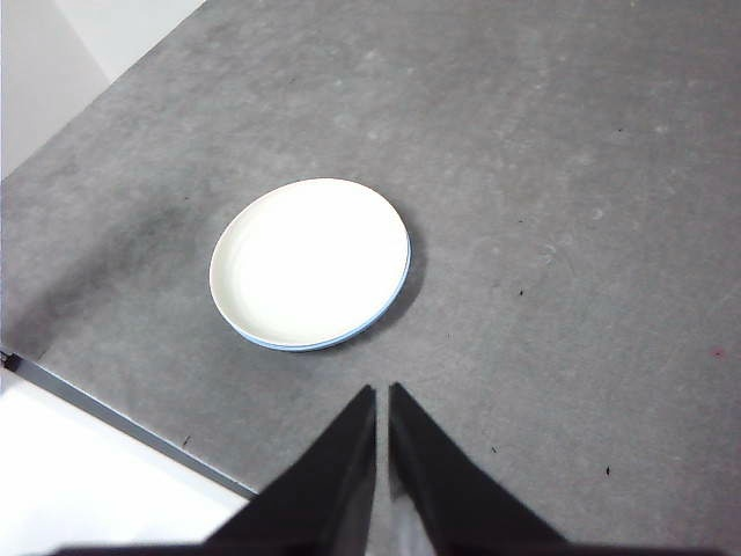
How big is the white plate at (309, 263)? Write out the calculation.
Real size ≈ 20.0 cm
Opposite edges: (222, 314), (397, 214)
Apparent size = √((397 - 222)² + (314 - 214)²) = 202 px
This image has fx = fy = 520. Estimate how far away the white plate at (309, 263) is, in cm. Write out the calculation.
Depth = focal length · real size / apparent size = 520 · 20.0 / 202 = 51.5 cm
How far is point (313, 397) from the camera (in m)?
0.465
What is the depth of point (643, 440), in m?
0.388
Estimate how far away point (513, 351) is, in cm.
45.0
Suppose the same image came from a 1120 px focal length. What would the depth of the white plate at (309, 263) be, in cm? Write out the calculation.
Depth = focal length · real size / apparent size = 1120 · 20.0 / 202 = 110.9 cm
